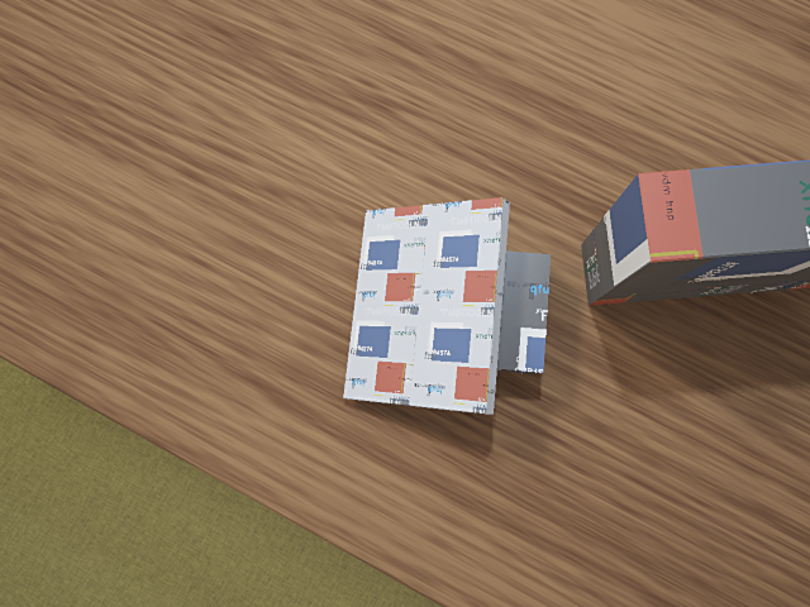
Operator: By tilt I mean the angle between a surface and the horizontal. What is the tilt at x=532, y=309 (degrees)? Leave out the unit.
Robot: 0
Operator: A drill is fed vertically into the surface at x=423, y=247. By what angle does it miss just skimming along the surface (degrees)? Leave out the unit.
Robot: 63
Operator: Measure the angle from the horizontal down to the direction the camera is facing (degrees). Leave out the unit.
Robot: 79
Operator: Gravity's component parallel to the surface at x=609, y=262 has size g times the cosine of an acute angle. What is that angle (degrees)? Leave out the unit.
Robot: 0
